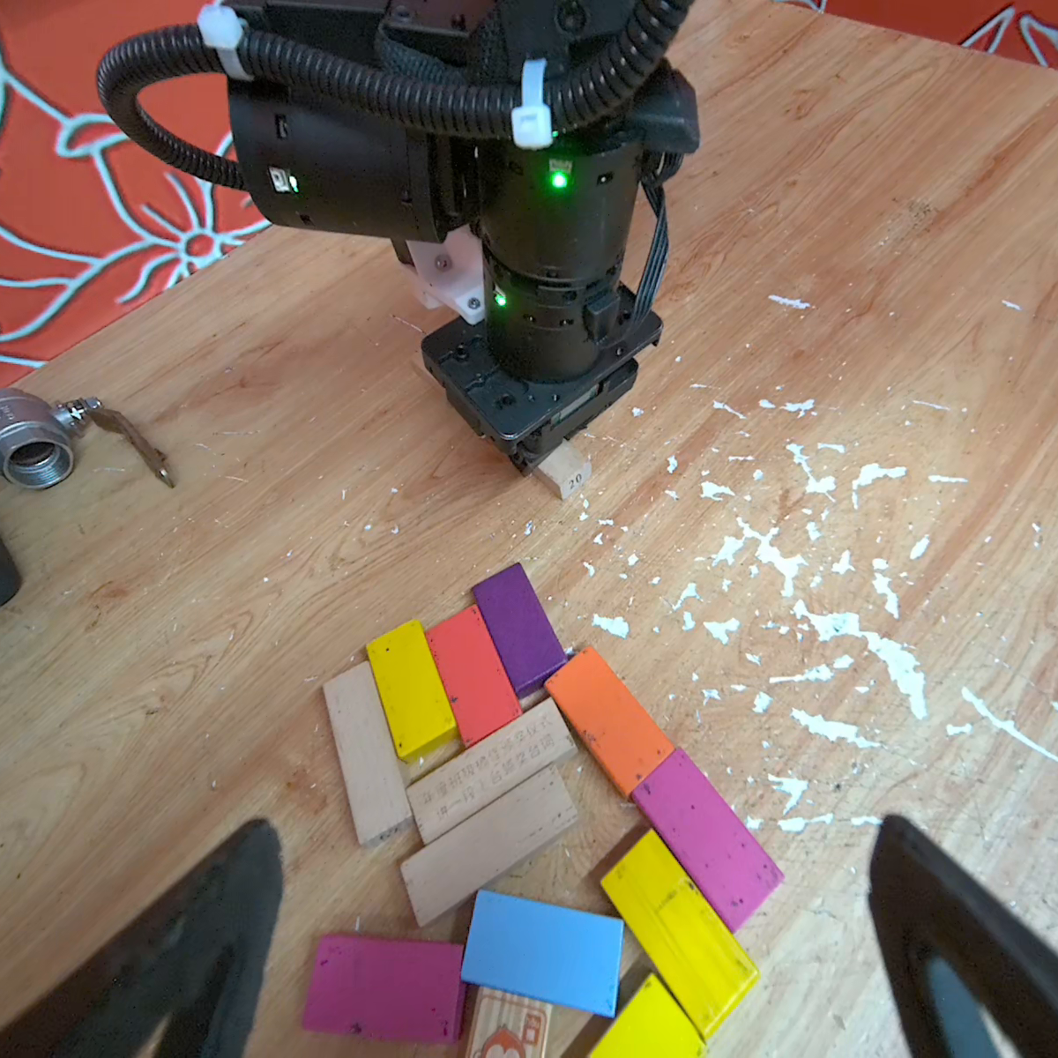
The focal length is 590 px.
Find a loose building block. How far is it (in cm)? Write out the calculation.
Pixel: (492, 856)
Edges: (409, 897), (567, 791)
Apparent size = √((567 - 409)² + (897 - 791)²) = 190 px
Physical size ≈ 7.6 cm
Distance = focal length · physical size / apparent size = 590 · 7.6 / 190 = 23.6 cm
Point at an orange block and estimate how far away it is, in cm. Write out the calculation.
Pixel: (605, 718)
Edges: (563, 666), (650, 773)
Apparent size = √((650 - 563)² + (773 - 666)²) = 138 px
Physical size ≈ 6.0 cm
Distance = focal length · physical size / apparent size = 590 · 6.0 / 138 = 25.7 cm
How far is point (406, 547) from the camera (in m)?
0.347
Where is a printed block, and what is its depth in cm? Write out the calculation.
Pixel: (492, 765)
Edges: (413, 817), (565, 723)
Apparent size = √((565 - 413)² + (817 - 723)²) = 179 px
Physical size ≈ 7.7 cm
Distance = focal length · physical size / apparent size = 590 · 7.7 / 179 = 25.4 cm
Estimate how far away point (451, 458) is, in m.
0.376
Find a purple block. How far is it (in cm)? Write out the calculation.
Pixel: (517, 627)
Edges: (492, 576), (544, 682)
Apparent size = √((544 - 492)² + (682 - 576)²) = 118 px
Physical size ≈ 6.0 cm
Distance = focal length · physical size / apparent size = 590 · 6.0 / 118 = 30.0 cm
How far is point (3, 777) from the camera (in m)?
0.303
